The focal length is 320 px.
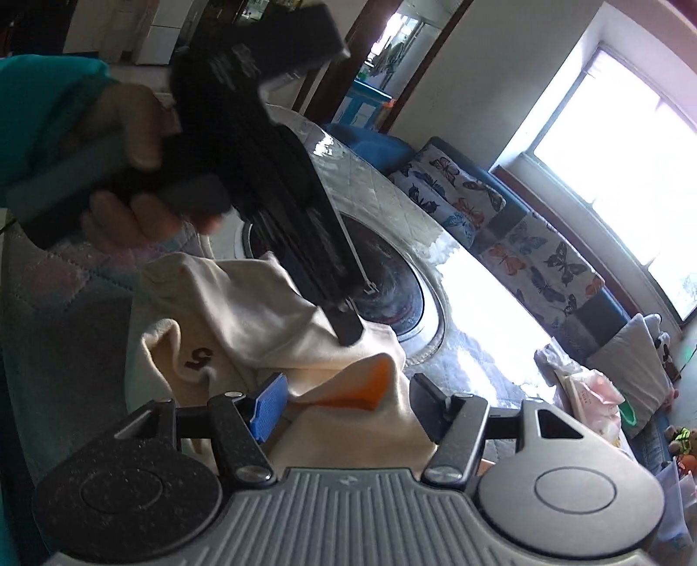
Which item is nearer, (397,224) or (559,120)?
(397,224)

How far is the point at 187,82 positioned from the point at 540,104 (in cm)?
225.3

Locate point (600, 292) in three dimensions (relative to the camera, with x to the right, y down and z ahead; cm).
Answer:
(140.9, -5.9, 141.5)

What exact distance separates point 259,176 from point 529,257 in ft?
5.769

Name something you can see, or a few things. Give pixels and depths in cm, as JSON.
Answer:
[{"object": "garment", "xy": [262, 314], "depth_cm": 21.5}]

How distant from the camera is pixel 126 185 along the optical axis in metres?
0.116

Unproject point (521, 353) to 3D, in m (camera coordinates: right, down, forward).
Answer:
(0.255, 0.075, 0.427)

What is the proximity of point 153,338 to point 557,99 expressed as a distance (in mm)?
2741

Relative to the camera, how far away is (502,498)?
48 millimetres

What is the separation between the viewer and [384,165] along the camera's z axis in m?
1.696

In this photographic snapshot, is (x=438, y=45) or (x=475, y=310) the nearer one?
(x=475, y=310)

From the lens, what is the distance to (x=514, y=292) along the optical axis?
1547mm

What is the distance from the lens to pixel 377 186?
0.613 meters

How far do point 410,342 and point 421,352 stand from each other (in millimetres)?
16

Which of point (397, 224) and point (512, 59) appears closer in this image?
point (397, 224)

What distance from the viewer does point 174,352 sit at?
0.569 feet

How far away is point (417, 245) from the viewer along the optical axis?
0.500m

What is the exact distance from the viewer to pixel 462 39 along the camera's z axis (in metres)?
1.541
